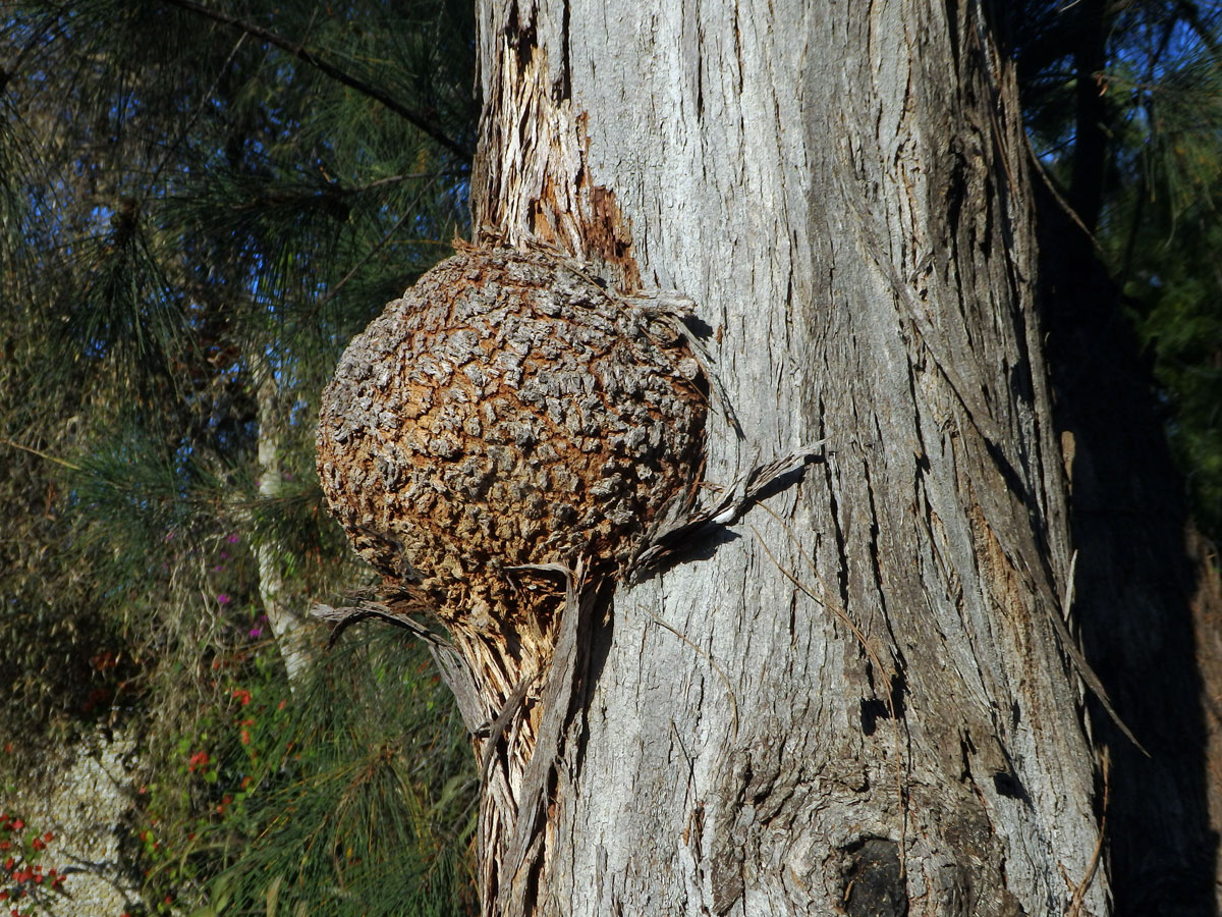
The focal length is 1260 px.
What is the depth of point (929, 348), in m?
0.876
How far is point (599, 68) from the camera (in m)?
0.928
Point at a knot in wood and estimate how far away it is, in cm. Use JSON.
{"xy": [508, 426], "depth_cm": 84.2}
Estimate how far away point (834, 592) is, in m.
0.826
